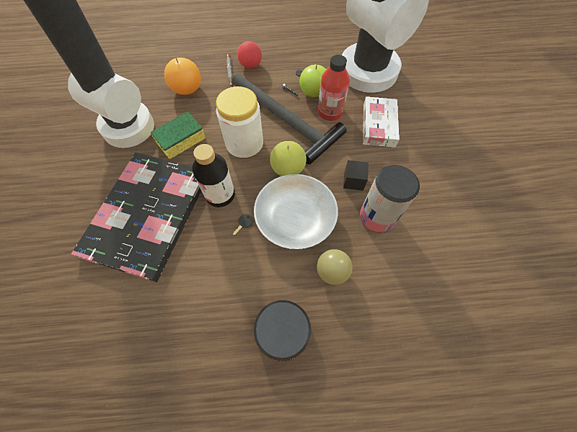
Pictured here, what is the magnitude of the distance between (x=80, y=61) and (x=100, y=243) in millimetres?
293

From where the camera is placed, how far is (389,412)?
1.451ft

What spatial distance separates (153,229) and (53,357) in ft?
0.778

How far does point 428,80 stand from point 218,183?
55.9 cm

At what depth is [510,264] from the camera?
53.7 centimetres

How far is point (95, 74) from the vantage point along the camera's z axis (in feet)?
1.691

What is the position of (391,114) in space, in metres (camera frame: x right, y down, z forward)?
(0.215, -0.213, 0.652)

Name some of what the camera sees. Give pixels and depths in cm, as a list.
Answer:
- key [244,222]: 56.7 cm
- can [389,197]: 45.7 cm
- bottle [334,89]: 60.1 cm
- book [141,217]: 55.1 cm

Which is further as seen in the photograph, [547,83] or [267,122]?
[547,83]

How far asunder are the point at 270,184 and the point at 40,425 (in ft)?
1.599

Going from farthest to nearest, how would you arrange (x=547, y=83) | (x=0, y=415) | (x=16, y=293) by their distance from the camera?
(x=547, y=83) → (x=16, y=293) → (x=0, y=415)

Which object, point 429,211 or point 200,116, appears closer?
point 429,211

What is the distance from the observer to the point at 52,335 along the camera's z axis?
486mm

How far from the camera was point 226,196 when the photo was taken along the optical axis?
0.564 meters

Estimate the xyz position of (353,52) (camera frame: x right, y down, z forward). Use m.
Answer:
(0.149, -0.380, 0.722)

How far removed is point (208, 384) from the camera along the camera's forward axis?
1.499ft

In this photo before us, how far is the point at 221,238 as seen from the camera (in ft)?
1.827

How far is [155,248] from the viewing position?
0.527 metres
